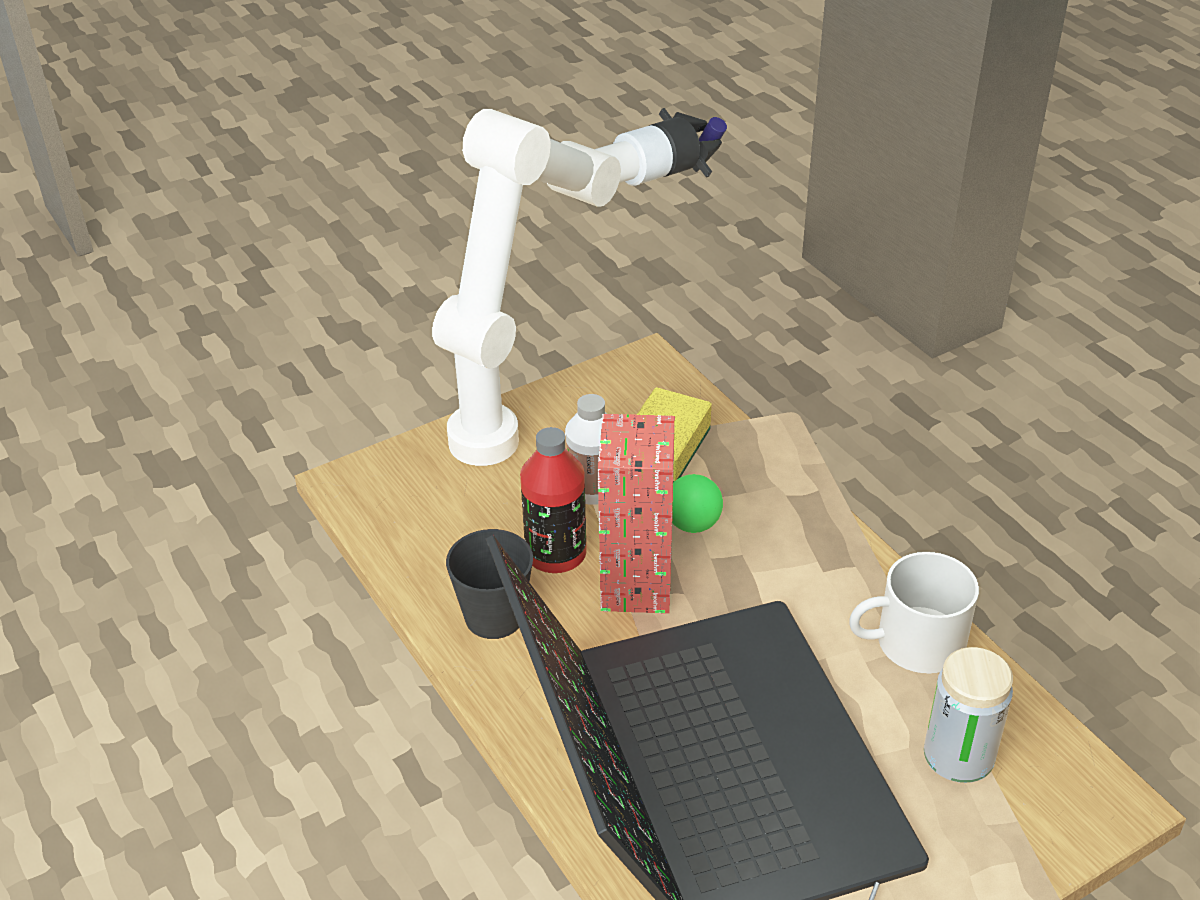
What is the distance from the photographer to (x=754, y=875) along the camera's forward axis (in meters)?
1.321

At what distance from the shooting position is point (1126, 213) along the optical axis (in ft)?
11.284

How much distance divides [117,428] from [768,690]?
183.7 cm

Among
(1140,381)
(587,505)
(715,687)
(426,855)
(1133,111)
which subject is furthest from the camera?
(1133,111)

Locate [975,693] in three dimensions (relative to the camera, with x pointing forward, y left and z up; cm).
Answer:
(132.7, -32.9, -21.4)

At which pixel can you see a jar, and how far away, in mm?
(968,714), 1336 mm

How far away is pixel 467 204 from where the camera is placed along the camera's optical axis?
3.506 metres

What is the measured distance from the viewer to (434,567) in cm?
162.5

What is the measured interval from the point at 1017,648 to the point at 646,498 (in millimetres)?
1231

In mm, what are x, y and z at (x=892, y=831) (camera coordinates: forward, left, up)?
(1354, -262, -341)

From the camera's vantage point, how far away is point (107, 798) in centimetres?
228.0

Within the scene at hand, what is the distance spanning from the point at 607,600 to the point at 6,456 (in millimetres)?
1734

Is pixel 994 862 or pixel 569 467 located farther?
pixel 569 467

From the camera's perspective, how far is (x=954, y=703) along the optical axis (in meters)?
1.342

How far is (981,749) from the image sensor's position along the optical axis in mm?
1367

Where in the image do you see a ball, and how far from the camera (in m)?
(696,503), 1.615 m

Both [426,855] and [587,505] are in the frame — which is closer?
[587,505]

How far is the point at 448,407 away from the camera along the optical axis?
2.957 meters

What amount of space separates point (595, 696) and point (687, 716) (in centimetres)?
9.1
